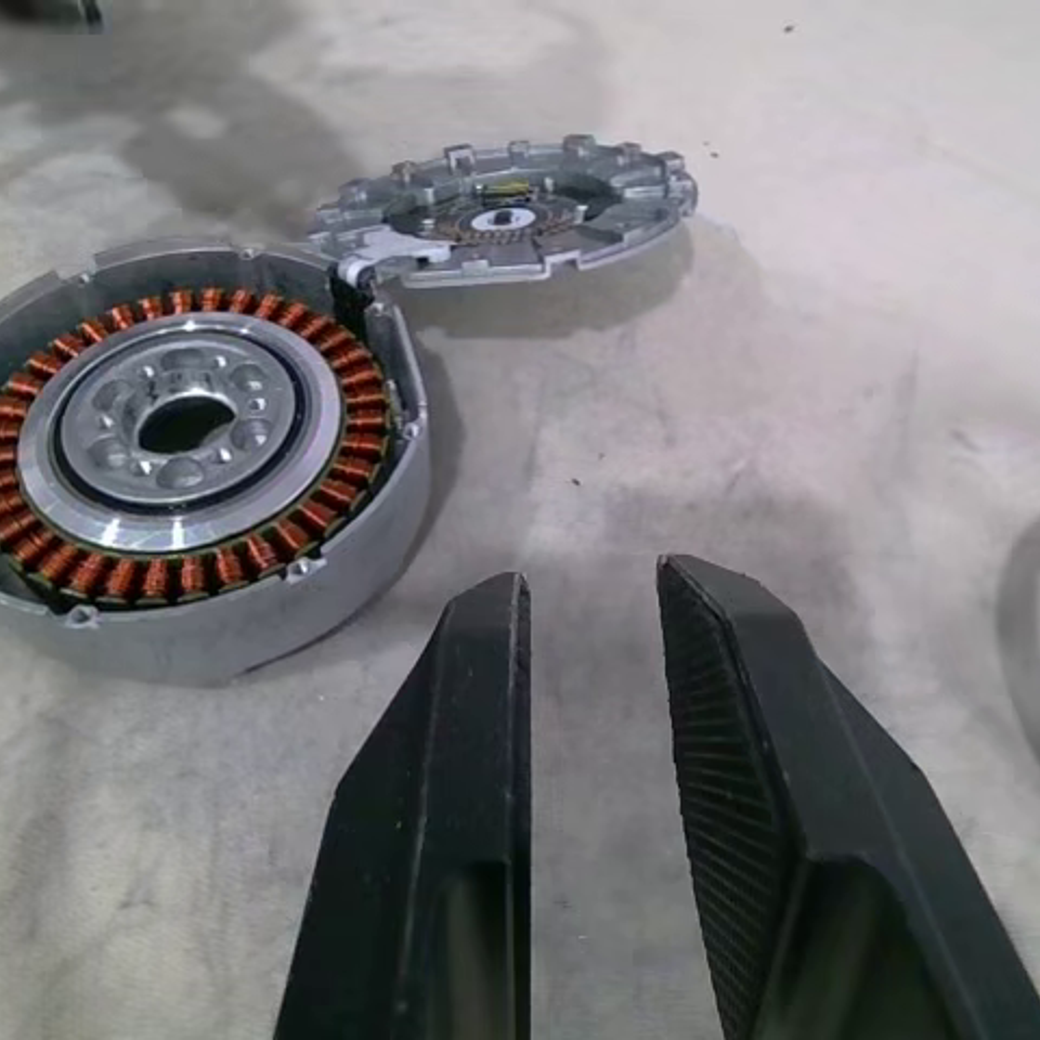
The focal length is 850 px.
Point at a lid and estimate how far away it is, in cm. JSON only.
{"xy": [473, 215], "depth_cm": 20.0}
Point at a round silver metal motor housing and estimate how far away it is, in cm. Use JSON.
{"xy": [107, 486], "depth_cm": 14.6}
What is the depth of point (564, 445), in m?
0.18
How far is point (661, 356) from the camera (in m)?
0.20
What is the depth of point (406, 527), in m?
0.16
